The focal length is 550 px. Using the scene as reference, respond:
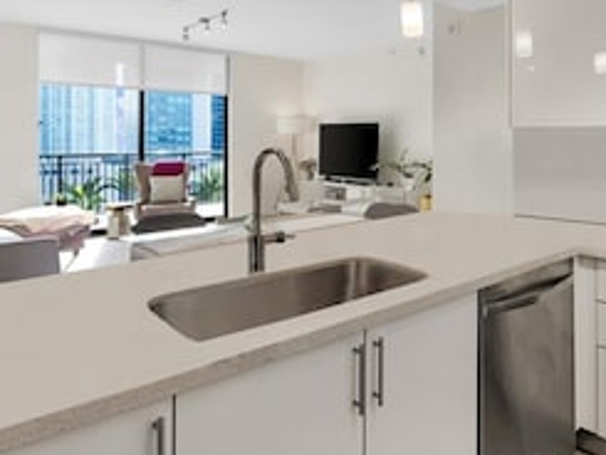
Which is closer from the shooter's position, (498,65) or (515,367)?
(515,367)

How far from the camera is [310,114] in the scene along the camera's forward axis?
9.27m

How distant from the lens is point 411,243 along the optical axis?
7.20 feet

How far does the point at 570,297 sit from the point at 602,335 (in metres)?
0.19

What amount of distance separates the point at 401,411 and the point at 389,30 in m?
5.56

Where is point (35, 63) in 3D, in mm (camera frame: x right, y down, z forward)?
(-3093, -2124, 7558)

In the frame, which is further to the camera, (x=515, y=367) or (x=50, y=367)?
(x=515, y=367)

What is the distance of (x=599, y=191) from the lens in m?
2.43

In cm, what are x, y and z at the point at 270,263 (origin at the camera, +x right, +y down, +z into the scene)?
(-6, 10, 195)

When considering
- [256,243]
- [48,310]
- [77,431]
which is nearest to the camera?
[77,431]

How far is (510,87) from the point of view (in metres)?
2.44

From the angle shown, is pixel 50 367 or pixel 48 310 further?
pixel 48 310

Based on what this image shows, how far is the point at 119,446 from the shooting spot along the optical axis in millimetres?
1099

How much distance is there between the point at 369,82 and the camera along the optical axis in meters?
7.95

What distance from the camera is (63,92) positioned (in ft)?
26.9

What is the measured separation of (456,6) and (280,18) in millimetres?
2888

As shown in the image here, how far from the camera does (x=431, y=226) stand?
2584 millimetres

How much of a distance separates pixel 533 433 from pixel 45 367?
59.2 inches

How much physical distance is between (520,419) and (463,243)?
67cm

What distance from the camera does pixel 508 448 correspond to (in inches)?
70.9

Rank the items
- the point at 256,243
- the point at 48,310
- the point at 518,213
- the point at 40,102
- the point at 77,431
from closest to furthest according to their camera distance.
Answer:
the point at 77,431
the point at 48,310
the point at 256,243
the point at 518,213
the point at 40,102

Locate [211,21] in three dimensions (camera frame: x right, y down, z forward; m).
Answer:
(-0.92, -2.39, 6.38)

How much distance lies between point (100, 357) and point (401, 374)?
2.30 feet
